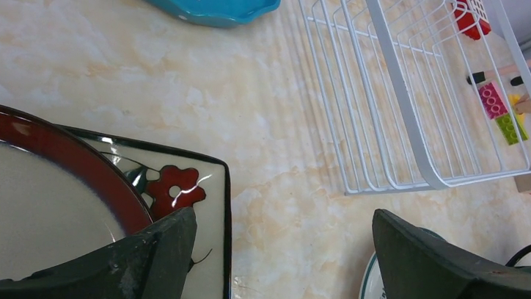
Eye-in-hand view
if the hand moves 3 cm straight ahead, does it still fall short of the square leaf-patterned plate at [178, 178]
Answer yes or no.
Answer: yes
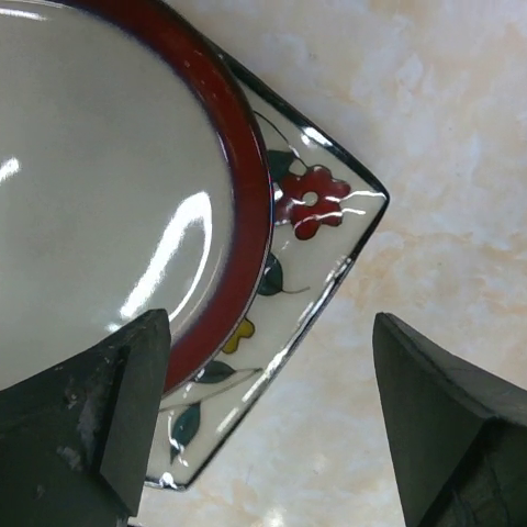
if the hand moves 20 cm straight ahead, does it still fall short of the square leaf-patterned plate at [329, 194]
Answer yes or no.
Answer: no
